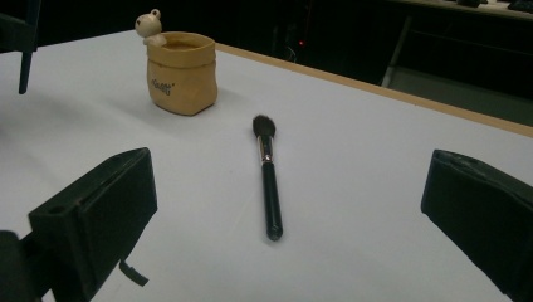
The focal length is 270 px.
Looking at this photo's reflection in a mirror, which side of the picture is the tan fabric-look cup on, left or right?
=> right
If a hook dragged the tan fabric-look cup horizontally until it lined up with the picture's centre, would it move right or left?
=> right
